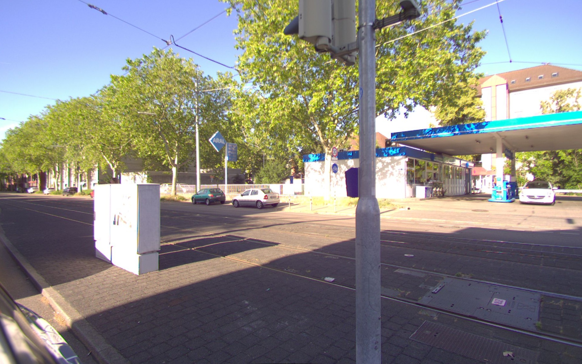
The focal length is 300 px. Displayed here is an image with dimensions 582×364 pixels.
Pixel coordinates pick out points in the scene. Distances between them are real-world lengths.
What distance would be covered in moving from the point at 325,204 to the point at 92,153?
42169 millimetres

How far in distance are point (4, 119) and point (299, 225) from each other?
2126 cm

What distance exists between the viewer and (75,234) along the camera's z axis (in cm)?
890

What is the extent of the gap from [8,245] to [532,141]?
31.4 meters

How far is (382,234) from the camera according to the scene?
27.9ft

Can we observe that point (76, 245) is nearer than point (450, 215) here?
Yes

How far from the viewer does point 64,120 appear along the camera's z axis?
42446 millimetres

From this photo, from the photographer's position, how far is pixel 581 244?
6.90 metres

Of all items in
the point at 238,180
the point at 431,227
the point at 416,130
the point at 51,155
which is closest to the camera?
the point at 431,227

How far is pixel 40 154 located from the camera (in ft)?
185

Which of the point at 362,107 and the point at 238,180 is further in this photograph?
the point at 238,180

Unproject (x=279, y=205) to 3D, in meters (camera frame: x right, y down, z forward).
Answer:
(-0.49, 1.86, 23.13)

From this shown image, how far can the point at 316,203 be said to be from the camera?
21.7 m

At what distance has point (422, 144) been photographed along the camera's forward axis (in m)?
25.1

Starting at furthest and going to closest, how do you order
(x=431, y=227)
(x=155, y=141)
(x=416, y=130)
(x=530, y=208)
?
(x=155, y=141), (x=416, y=130), (x=530, y=208), (x=431, y=227)

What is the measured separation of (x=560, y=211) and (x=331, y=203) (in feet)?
39.6

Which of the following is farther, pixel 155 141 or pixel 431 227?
pixel 155 141

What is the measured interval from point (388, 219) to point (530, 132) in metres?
13.4

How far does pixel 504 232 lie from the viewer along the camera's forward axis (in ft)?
29.0

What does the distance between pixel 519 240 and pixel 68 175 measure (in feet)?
294

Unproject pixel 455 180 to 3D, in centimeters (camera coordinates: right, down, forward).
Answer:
(1933, -2, 3451)

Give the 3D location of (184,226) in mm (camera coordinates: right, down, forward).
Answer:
(-3479, 1524, 10347)

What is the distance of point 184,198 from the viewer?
31.7m
